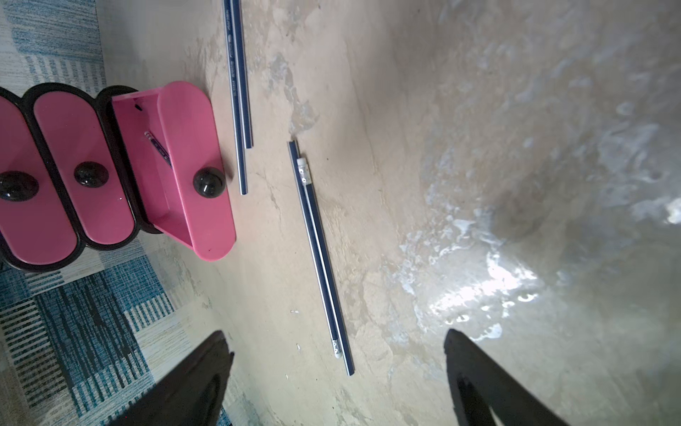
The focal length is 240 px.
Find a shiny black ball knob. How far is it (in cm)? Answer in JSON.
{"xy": [209, 178], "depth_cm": 24.5}
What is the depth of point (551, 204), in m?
0.103
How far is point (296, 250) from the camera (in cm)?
23.3
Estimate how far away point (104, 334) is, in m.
0.676
